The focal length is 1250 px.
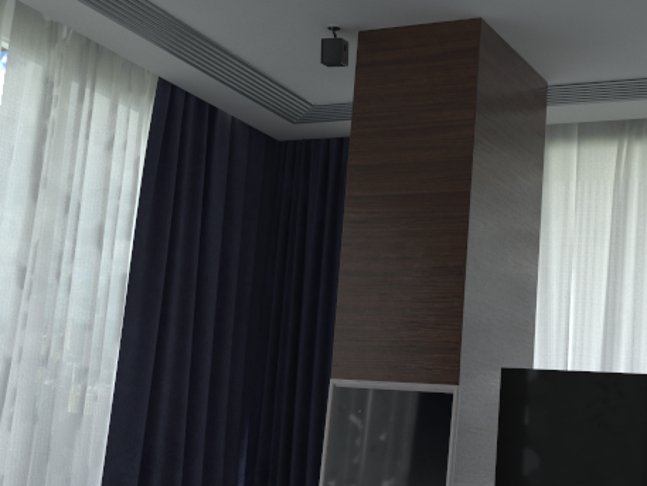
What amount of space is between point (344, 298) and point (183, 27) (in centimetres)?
127

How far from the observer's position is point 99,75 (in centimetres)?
537

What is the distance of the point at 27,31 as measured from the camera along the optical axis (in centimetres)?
491

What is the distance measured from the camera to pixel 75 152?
5108 mm

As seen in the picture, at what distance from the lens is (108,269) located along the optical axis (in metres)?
5.36

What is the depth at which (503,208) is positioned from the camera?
4.82 meters

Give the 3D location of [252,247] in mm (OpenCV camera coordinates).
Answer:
(-364, 21, 6381)

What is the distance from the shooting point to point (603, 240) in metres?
5.85

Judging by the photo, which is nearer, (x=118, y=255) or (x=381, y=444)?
(x=381, y=444)

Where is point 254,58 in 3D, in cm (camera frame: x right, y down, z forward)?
(-30, -78, 528)

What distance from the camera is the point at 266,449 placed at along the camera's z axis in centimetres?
631

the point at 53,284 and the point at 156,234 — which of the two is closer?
the point at 53,284

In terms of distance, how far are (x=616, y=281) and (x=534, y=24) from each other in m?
1.51

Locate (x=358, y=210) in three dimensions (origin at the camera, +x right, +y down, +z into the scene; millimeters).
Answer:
(130, -122, 4708)

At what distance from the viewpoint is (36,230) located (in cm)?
493

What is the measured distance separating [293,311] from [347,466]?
1.91m

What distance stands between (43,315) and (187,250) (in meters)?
1.06

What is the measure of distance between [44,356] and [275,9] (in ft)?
5.39

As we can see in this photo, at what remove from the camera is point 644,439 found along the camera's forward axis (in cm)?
422

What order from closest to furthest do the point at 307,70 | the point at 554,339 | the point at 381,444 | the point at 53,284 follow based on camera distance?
1. the point at 381,444
2. the point at 53,284
3. the point at 307,70
4. the point at 554,339

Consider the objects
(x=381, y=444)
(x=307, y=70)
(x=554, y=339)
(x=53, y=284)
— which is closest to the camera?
(x=381, y=444)

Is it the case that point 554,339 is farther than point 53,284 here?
Yes

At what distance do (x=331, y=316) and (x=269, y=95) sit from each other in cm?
122
